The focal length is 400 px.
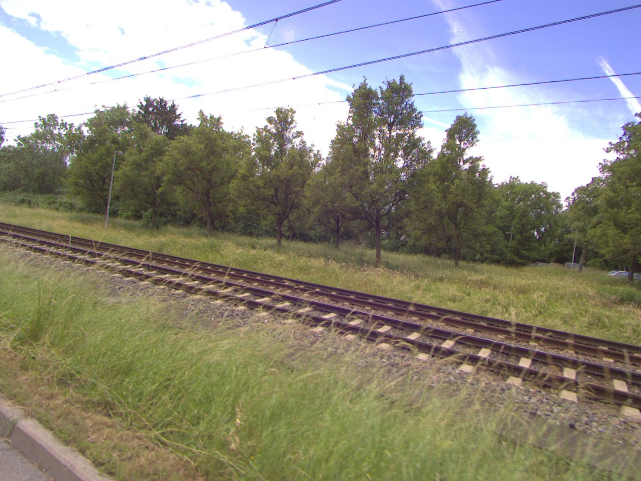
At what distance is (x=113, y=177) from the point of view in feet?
132

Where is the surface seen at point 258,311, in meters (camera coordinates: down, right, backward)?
(1.40, -1.27, -8.12)

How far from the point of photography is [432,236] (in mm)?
27678

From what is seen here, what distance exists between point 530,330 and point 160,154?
34176 millimetres

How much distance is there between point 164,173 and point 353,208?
15.7 metres

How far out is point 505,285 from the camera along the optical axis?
724 inches

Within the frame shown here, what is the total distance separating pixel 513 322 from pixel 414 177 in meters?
13.6

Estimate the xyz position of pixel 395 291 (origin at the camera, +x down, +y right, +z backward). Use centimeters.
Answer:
(195, 299, -1564)

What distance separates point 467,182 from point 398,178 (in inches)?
285

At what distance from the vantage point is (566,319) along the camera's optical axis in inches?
500

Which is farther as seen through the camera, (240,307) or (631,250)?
(631,250)

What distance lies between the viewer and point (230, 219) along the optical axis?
1627 inches

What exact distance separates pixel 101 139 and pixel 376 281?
33.9 metres

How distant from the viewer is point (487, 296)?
13811 mm

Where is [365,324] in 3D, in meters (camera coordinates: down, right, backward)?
(1.69, 0.94, -8.15)

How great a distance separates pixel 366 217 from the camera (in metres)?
22.6

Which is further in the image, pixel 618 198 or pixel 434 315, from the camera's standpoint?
pixel 618 198

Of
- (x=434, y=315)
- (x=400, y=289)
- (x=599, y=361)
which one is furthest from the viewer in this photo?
(x=400, y=289)

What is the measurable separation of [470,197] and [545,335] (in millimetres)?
17516

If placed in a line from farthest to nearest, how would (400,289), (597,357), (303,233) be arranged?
(303,233) > (400,289) > (597,357)

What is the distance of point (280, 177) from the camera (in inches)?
979

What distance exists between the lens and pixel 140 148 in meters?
35.8

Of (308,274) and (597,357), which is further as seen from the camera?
(308,274)
